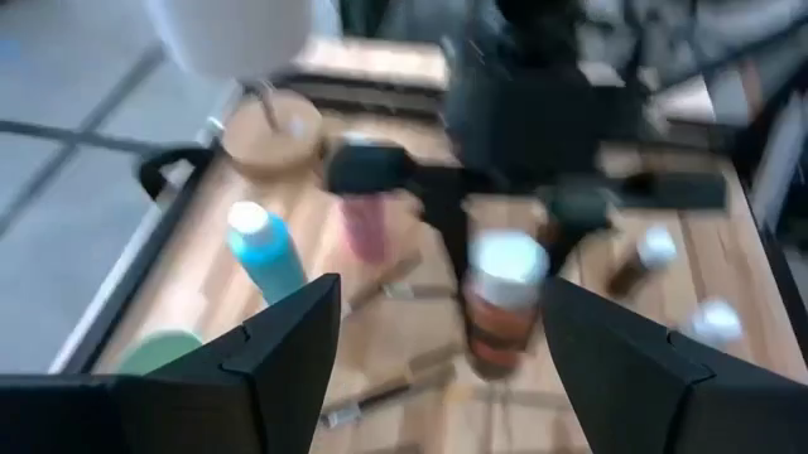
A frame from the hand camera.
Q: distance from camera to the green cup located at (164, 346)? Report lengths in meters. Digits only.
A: 0.339
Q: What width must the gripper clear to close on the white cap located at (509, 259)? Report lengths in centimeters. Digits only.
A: 3.1
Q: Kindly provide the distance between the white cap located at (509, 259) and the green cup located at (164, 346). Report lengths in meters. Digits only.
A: 0.309
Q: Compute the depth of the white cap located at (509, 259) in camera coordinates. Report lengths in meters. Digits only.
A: 0.171
